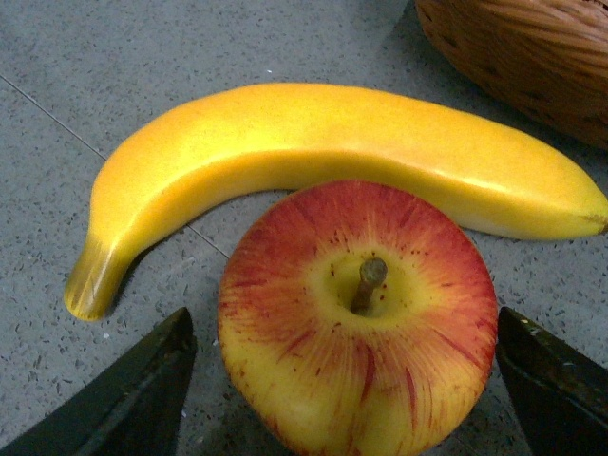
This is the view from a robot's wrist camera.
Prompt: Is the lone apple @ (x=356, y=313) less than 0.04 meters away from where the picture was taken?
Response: No

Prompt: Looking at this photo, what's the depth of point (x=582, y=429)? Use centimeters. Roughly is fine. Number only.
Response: 7

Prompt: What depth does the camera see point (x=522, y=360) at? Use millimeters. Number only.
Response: 85

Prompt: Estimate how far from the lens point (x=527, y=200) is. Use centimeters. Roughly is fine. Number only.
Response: 13

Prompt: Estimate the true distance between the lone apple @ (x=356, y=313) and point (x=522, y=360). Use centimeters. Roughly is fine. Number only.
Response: 4

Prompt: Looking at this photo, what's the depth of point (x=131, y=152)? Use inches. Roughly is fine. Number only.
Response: 5

